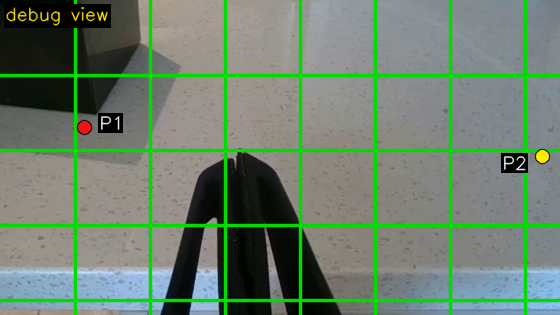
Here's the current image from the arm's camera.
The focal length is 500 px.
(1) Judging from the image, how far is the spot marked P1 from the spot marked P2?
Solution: Approximately 34.0 cm
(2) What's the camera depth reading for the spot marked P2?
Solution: Approximately 40.0 cm
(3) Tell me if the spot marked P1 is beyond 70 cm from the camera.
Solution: No
